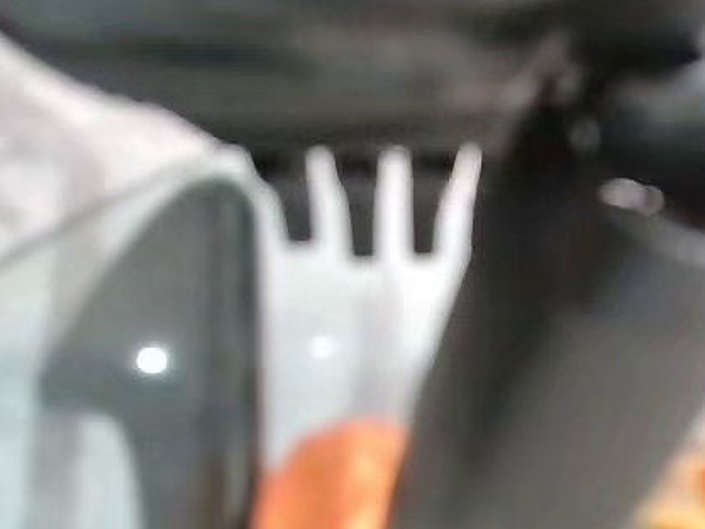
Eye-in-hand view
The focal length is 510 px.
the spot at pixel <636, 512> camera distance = 6.5 centimetres
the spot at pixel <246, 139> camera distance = 6.7 centimetres
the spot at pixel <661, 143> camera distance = 5.0 centimetres
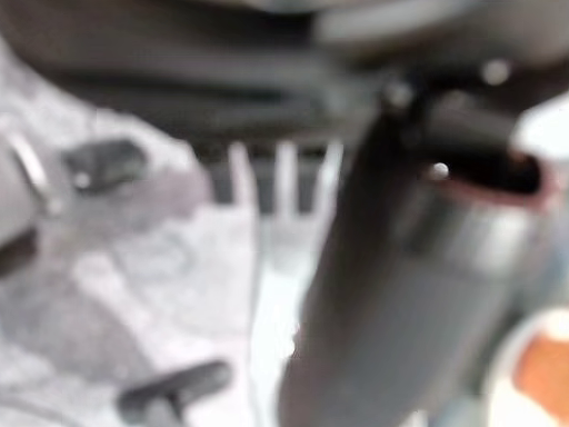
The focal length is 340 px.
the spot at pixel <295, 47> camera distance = 4.8 centimetres
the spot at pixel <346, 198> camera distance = 6.6 centimetres
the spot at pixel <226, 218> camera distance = 56.1 centimetres
